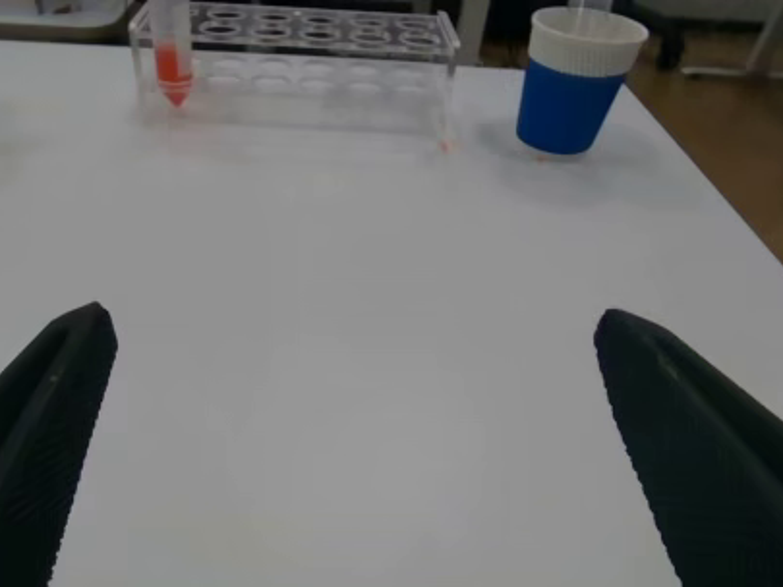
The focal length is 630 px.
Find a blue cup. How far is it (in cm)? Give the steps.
Location: (586, 41)
Edges: (526, 75), (618, 88)
Apparent size = √((618 - 526)² + (88 - 75)²) = 93 px
Actual size ≈ 6.3 cm
Depth = focal length × actual size / apparent size = 630 × 6.3 / 93 = 42.7 cm
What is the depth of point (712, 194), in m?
0.455
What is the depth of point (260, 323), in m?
0.336
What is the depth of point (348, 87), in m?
0.515
